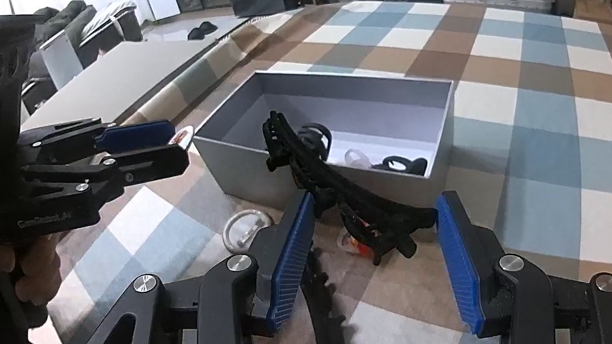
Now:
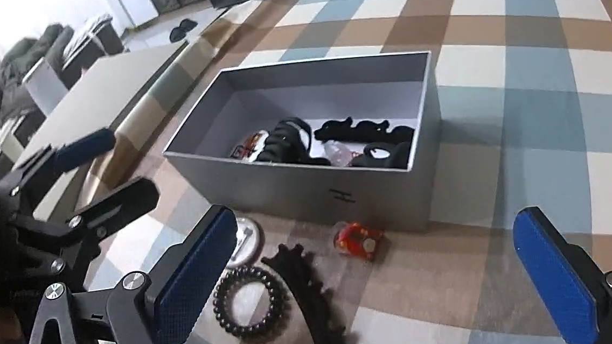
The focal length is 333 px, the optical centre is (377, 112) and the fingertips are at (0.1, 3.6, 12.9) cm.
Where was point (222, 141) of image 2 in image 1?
[246, 137]
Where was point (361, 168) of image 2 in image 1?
[379, 175]
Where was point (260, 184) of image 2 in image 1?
[278, 180]
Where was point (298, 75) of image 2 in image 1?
[325, 87]
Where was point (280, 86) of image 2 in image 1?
[307, 95]
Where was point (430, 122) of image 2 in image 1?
[444, 145]
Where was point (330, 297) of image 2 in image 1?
[333, 291]
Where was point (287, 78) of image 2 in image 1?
[314, 88]
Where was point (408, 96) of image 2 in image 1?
[427, 119]
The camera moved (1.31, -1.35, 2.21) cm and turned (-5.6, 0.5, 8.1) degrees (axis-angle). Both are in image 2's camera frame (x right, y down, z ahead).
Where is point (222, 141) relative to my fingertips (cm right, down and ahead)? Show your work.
Match in image 1: (246, 137)
Lens distortion: too large to triangulate
Depth by eye ~ 26.2 cm
Right of the camera ~ -13.3 cm
Down from the camera ~ 2.5 cm
Offset = (right, down, depth) - fingertips = (-13.3, 2.5, 26.2) - (0.1, 3.6, 12.9) = (-13.4, -1.1, 13.3) cm
Between the fingers? no
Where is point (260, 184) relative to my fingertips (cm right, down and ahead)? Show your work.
Match in image 1: (278, 180)
Lens distortion: too large to triangulate
Depth by eye ~ 19.1 cm
Right of the camera ~ -7.1 cm
Down from the camera ~ 4.4 cm
Offset = (right, down, depth) - fingertips = (-7.1, 4.4, 19.1) - (0.1, 3.6, 12.9) = (-7.2, 0.8, 6.2) cm
Between the fingers? no
